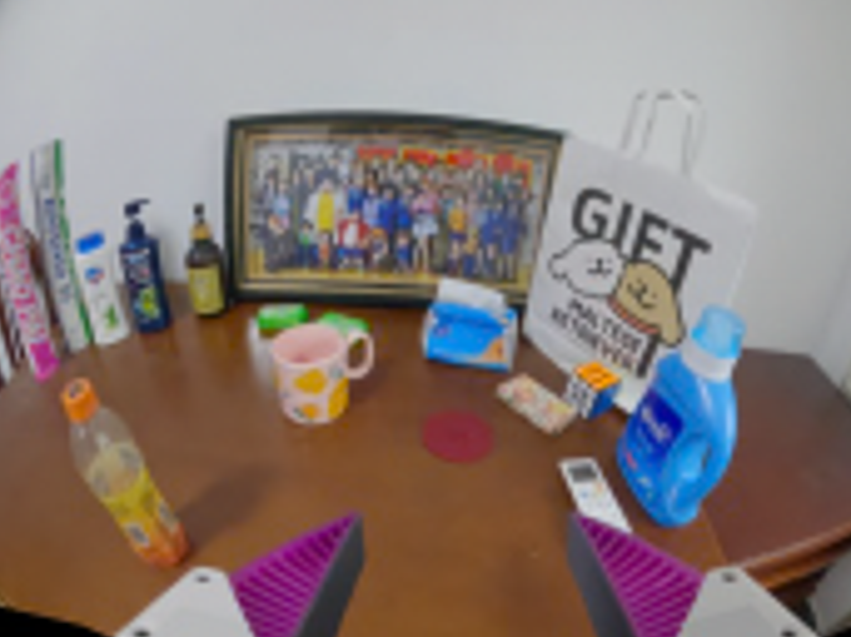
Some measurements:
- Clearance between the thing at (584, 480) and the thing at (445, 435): 8.9 centimeters
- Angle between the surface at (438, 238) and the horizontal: 80 deg
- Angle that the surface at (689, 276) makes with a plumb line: 0 deg
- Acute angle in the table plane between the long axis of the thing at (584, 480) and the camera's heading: 8 deg
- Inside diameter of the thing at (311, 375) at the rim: 8.9 centimeters
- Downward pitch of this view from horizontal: 30 deg
